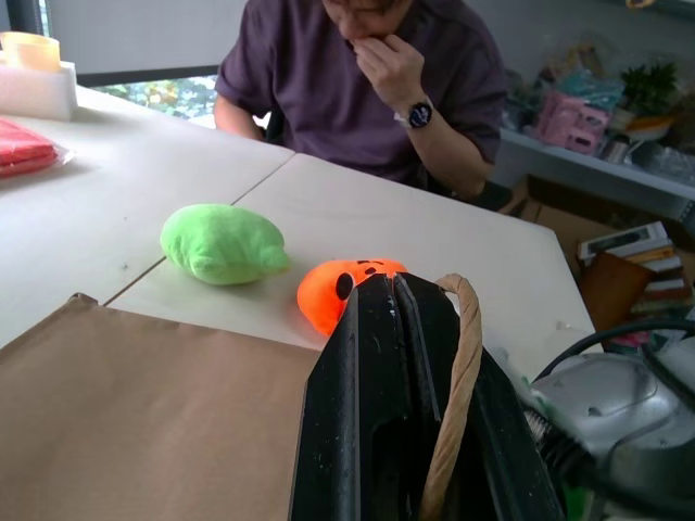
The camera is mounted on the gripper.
Prompt: Camera distance of the twine handle (cm)? A rough figure will do.
Response: 6 centimeters

